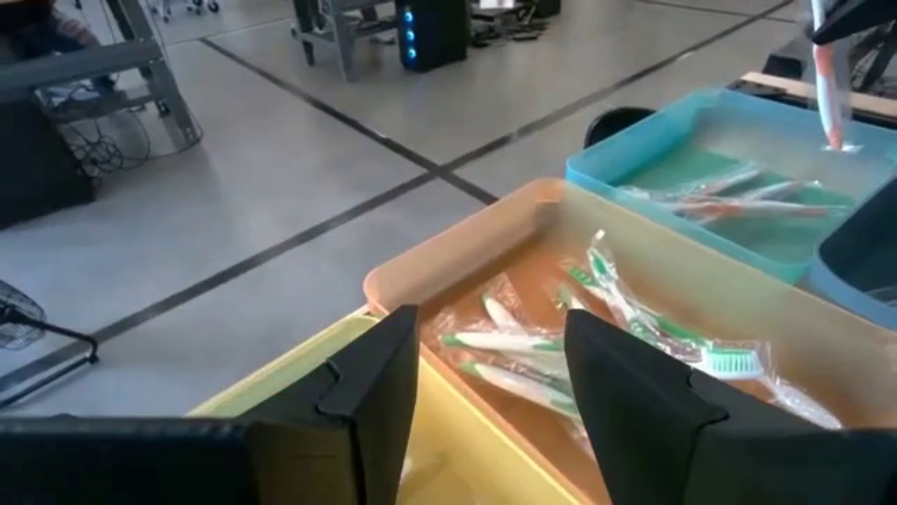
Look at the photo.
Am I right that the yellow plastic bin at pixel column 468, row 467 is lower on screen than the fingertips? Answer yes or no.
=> Yes
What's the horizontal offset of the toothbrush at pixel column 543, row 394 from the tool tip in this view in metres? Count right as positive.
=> +0.04
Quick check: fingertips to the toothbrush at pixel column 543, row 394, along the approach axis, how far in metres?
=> 0.13
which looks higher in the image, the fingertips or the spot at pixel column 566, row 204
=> The spot at pixel column 566, row 204
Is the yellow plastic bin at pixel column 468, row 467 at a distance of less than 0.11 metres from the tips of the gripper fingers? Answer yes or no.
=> No
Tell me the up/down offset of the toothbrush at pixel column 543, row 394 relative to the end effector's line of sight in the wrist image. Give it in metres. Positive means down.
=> +0.11
